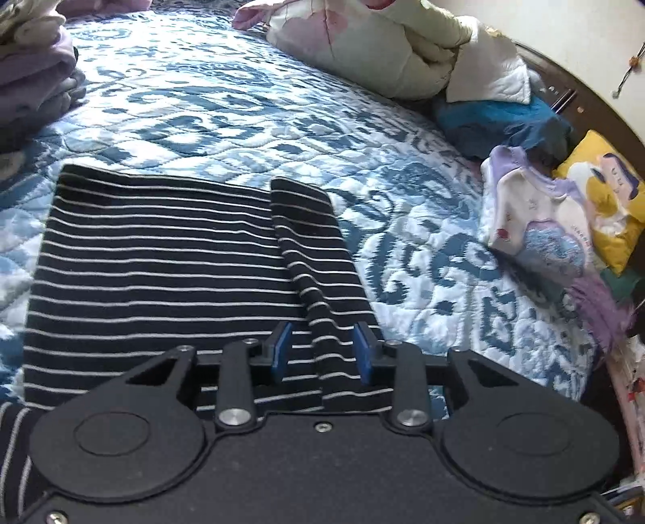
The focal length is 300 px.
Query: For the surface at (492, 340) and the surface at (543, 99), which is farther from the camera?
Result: surface at (543, 99)
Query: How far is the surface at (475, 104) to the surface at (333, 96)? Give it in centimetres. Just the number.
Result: 51.0
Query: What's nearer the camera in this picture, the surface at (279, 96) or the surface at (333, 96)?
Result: surface at (279, 96)
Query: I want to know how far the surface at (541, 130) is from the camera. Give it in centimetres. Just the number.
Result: 65.3
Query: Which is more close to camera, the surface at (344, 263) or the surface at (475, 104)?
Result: surface at (344, 263)
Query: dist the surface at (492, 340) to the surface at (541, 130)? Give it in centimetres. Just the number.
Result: 75.4
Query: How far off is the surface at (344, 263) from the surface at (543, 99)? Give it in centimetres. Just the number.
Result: 97.8
